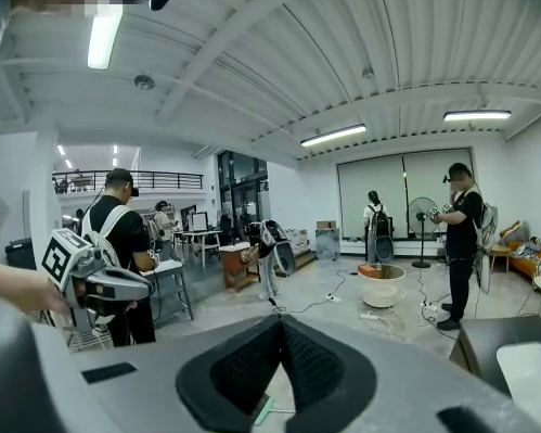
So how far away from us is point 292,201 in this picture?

Approximately 5512 millimetres.

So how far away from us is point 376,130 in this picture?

Approximately 3073 millimetres.

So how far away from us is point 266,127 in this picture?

Approximately 3052 millimetres.

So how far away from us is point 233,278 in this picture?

Approximately 2855 millimetres.

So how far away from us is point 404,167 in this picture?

Approximately 3371 millimetres.

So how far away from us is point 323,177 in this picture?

Approximately 4742 millimetres.

